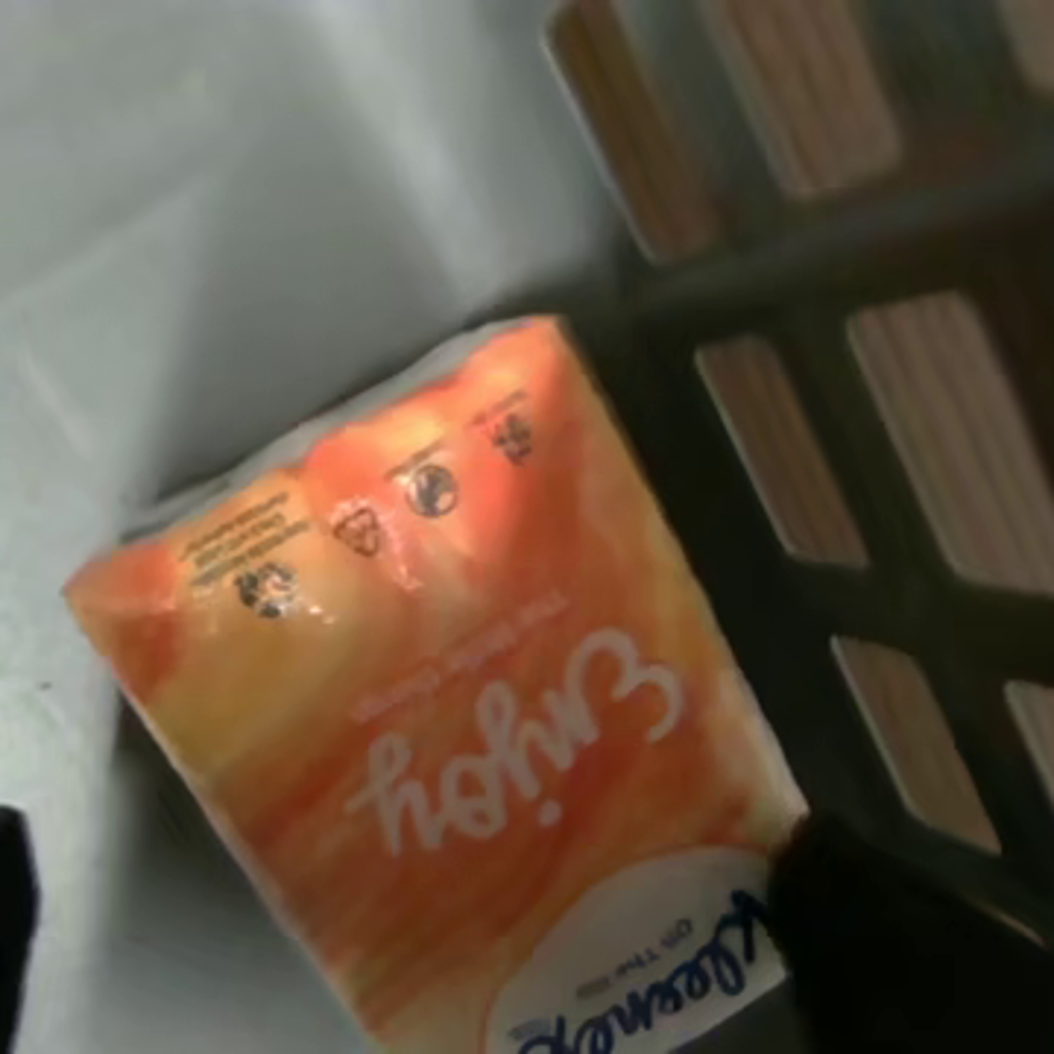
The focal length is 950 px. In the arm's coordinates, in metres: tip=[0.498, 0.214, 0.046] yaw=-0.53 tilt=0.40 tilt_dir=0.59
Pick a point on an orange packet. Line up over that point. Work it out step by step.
Orange packet: at (408, 642)
Spot straight below the gripper: (389, 865)
Error right in the picture ≈ 0.000 m
Error up in the picture ≈ 0.024 m
Picture right, in the arm's axes = (cos(yaw), sin(yaw)) = (cos(-0.53), sin(-0.53)) = (0.863, -0.506)
Picture up, in the arm's axes = (-sin(yaw), cos(yaw)) = (0.506, 0.863)
Move = error right × picture right + error up × picture up = 0.000 × (0.863, -0.506) + 0.024 × (0.506, 0.863) = (0.012, 0.021) m
New position = tip + move = (0.498, 0.214) + (0.012, 0.021) = (0.510, 0.235) m
Length of the move = √(0.012² + 0.021²) = 0.024 m
Lined up to begin with (within 0.02 m)? 0.024 ≥ 0.02, so no
